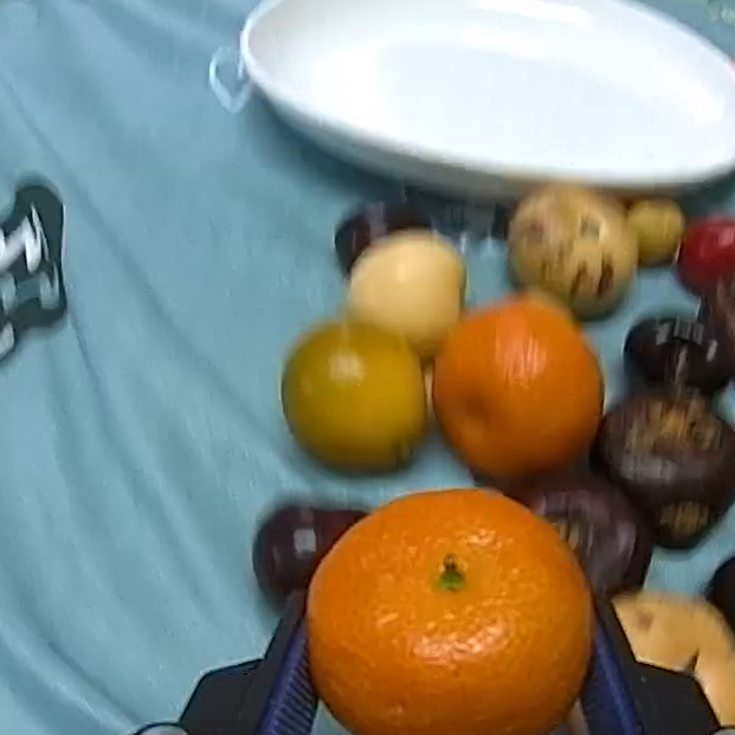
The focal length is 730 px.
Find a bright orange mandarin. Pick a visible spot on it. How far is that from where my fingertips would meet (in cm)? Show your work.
Where the fingertips would meet: at (444, 611), depth ~ 13.1 cm
Bright orange mandarin: at (451, 624), depth ~ 9.4 cm
Forward = object depth - fingertip depth = 9.4 - 13.1 = -3.7 cm
Right of the fingertips ~ 0.1 cm
Down from the fingertips ~ -0.8 cm
Total distance = sqrt(forward**2 + right**2 + down**2) = sqrt((-3.7)**2 + 0.1**2 + (-0.8)**2) = 3.8 cm
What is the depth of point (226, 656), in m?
0.159
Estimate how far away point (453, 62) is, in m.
0.354
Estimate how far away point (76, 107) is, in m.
0.307
